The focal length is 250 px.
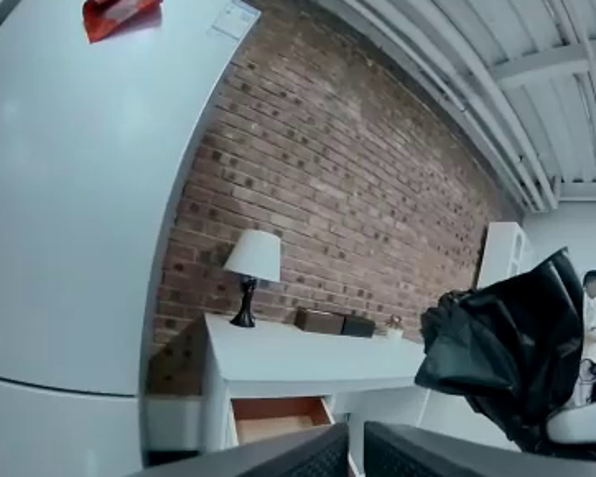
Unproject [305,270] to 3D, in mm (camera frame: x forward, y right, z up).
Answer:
(1215, 34, -154)

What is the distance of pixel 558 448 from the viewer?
64mm

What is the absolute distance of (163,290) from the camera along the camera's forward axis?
3.151 ft

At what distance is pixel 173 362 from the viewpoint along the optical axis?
0.94 m

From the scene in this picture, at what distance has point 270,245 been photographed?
94.1cm

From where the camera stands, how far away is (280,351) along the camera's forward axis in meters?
0.72

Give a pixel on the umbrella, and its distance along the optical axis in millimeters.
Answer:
[512,347], 112 millimeters

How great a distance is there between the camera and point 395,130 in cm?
150.4

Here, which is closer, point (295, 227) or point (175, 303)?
point (175, 303)

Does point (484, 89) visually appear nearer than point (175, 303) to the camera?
No

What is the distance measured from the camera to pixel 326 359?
727 millimetres

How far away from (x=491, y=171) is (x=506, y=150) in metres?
0.37

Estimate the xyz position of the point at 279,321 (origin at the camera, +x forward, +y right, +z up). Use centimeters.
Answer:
(114.6, -9.9, -38.7)

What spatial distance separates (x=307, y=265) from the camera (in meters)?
1.22

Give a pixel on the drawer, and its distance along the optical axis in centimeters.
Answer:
(280,415), 64.7 centimeters

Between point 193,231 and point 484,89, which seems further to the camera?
point 484,89

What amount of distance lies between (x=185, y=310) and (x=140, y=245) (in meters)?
0.66

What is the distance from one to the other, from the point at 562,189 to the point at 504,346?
376.0 centimetres

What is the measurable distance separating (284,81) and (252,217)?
0.69 meters
